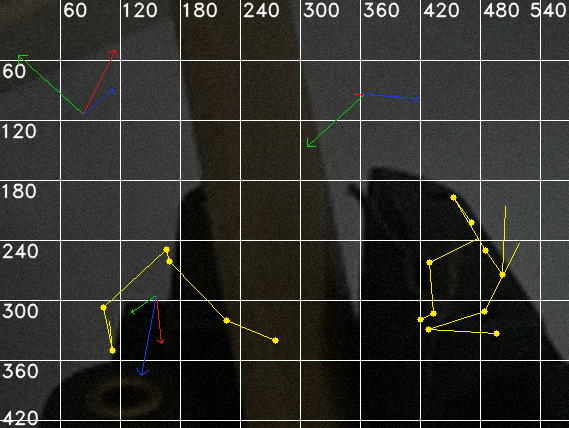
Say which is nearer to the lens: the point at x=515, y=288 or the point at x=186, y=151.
Going with the point at x=515, y=288.

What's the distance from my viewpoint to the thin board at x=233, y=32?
I'd say 7.9 centimetres.

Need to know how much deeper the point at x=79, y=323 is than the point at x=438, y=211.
8.1 centimetres behind.

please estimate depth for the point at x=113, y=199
Approximately 19.5 centimetres.

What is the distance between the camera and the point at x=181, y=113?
It's 21.1 centimetres away.

